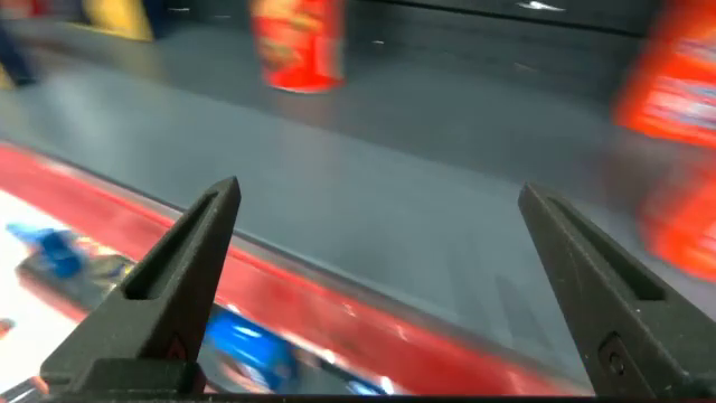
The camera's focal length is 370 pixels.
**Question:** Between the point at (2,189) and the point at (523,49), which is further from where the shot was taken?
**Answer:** point at (523,49)

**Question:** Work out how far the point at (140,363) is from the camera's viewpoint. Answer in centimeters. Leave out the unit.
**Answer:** 6.1

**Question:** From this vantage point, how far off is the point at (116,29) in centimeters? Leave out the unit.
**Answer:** 46.8

